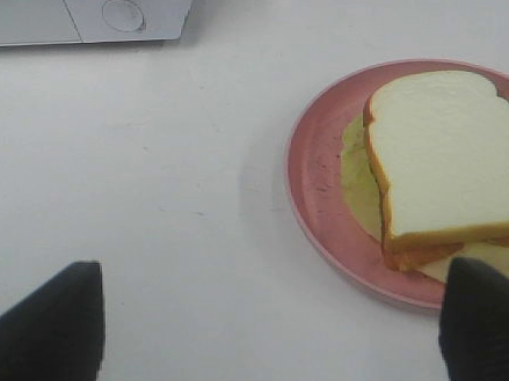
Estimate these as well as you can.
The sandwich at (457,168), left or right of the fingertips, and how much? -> Right: 12.2 centimeters.
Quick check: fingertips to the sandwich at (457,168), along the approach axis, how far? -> About 23.7 centimeters.
